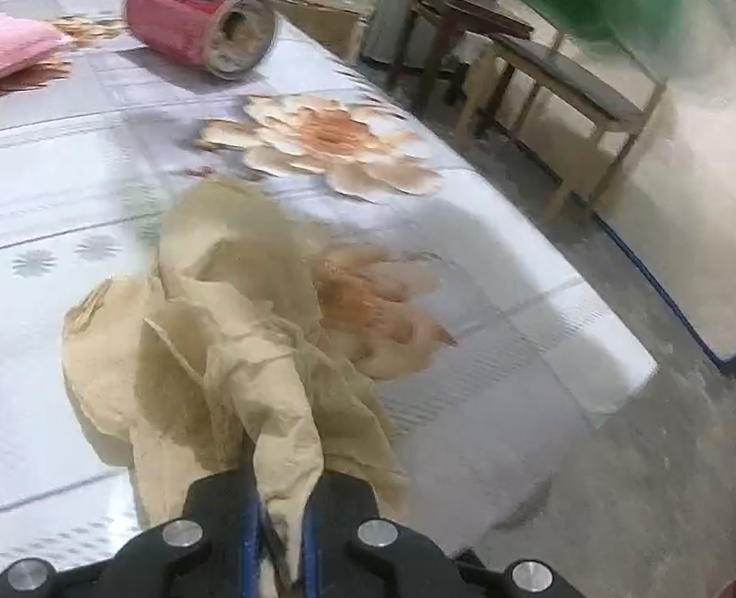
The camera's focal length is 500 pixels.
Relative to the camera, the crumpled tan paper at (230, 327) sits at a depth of 10.5 centimeters.
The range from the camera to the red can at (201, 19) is 24.2 centimeters.
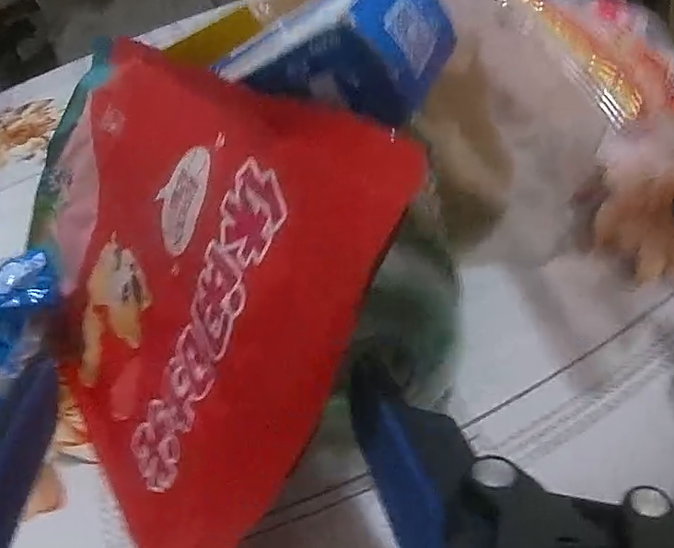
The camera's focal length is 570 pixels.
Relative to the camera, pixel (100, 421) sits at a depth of 18.6 centimeters.
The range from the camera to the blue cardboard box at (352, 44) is 13.4 centimeters.
